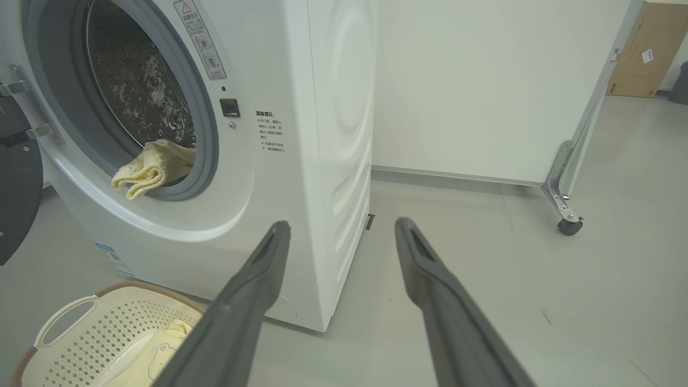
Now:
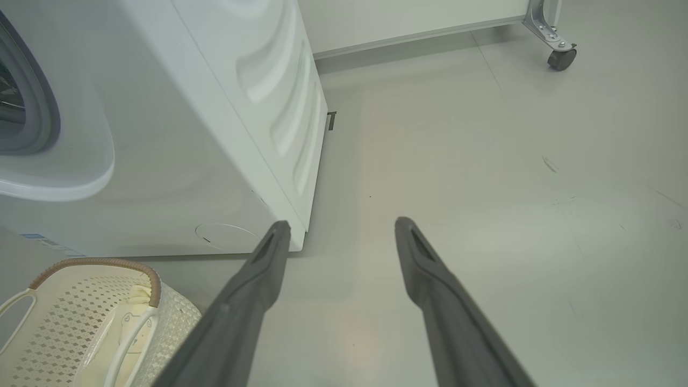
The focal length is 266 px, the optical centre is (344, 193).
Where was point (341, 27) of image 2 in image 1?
[395, 153]
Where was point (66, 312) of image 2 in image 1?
[110, 324]
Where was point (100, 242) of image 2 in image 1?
[160, 270]
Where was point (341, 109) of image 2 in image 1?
[379, 214]
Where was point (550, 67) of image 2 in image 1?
[559, 230]
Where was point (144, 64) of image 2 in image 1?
[297, 192]
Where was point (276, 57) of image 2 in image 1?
[353, 180]
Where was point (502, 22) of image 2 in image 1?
[525, 183]
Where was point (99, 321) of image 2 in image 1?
[128, 340]
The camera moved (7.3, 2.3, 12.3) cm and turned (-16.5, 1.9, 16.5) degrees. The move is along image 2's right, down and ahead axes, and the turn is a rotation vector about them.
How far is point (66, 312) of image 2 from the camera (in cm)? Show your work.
Same point in image 1: (110, 324)
Lens distortion: too large to triangulate
Depth by eye ≈ 43.3 cm
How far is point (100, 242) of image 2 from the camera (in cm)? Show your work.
Same point in image 1: (160, 270)
Lens distortion: too large to triangulate
Depth by eye ≈ 47.8 cm
